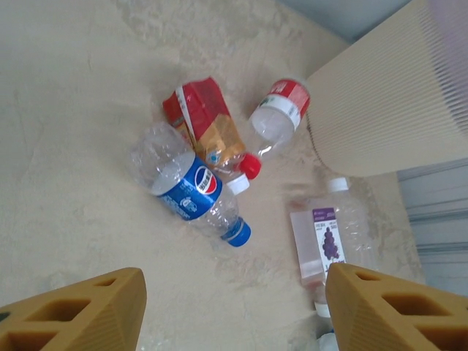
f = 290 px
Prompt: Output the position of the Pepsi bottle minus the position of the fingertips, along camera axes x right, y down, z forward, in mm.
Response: (-57, -41, 152)

